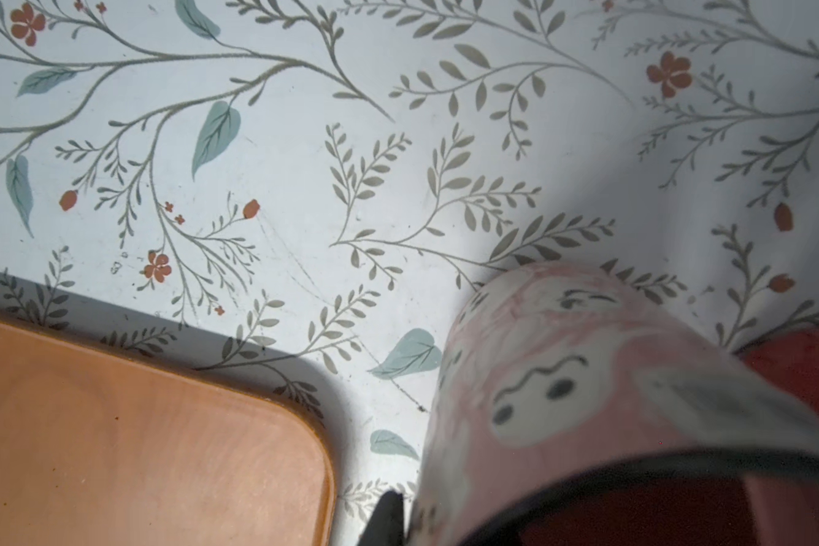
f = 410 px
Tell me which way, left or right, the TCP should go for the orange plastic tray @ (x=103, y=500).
Left.
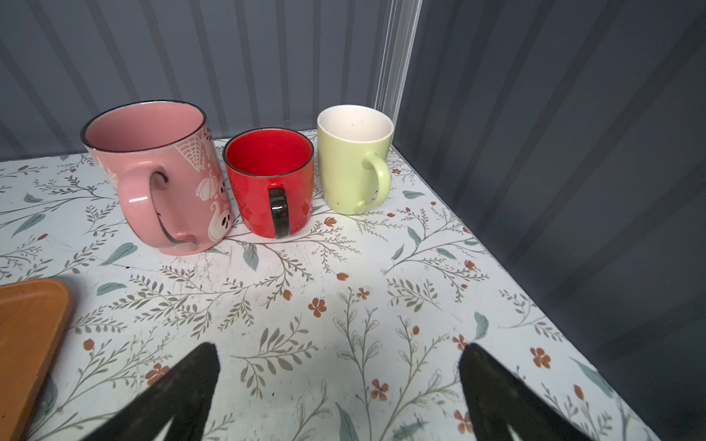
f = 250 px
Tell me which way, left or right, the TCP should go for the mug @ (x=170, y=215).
Left.
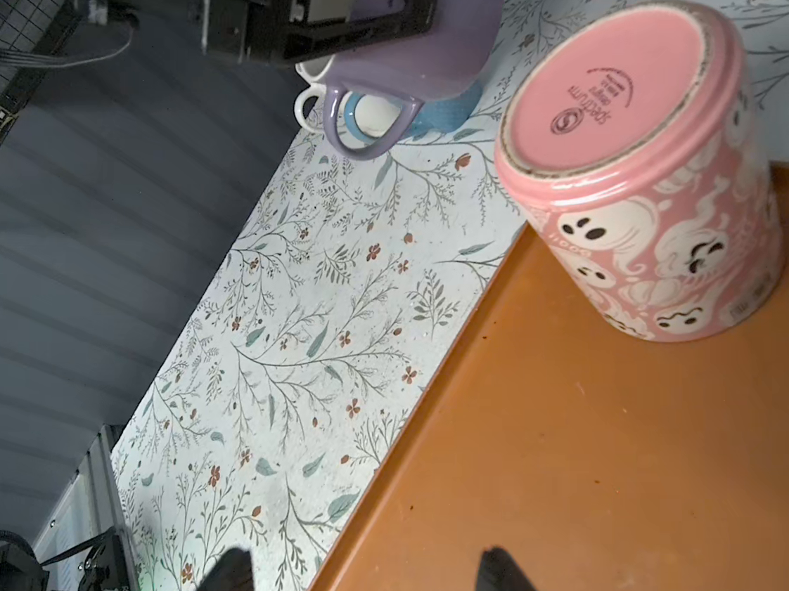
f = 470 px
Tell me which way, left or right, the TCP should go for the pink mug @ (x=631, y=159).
Right.
